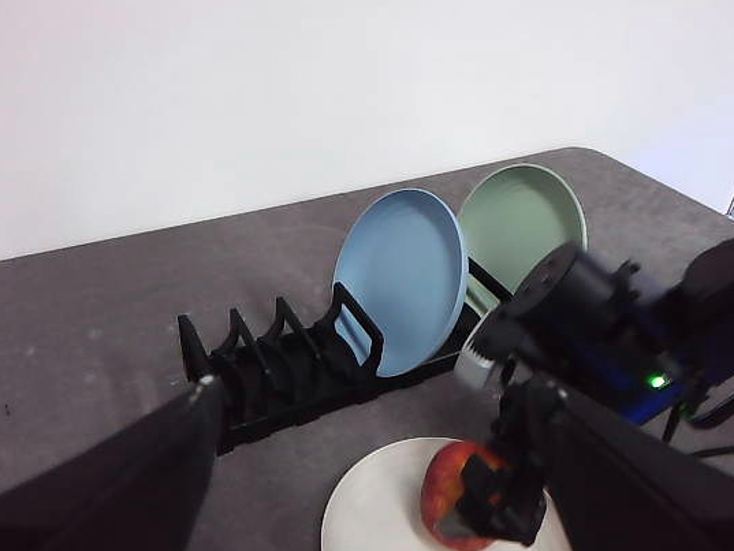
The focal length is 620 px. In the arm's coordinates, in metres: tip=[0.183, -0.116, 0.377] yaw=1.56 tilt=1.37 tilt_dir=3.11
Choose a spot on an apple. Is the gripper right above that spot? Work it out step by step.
Apple: pixel (443, 484)
Spot straight below the gripper: below the image
Error right in the image ≈ 0.074 m
Error up in the image ≈ 0.223 m
Image right, in the arm's axes = (cos(yaw), sin(yaw)) = (cos(1.56), sin(1.56)) = (0.011, 1.000)
Image up, in the arm's axes = (-sin(yaw), cos(yaw)) = (-1.000, 0.011)
Move = error right × image right + error up × image up = 0.074 × (0.011, 1.000) + 0.223 × (-1.000, 0.011) = (-0.222, 0.076) m
New position = tip + move = (0.183, -0.116) + (-0.222, 0.076) = (-0.039, -0.040) m
Length of the move = √((-0.222)² + 0.076²) = 0.235 m
Lined up (within 0.02 m)? 0.235 ≥ 0.02, so no
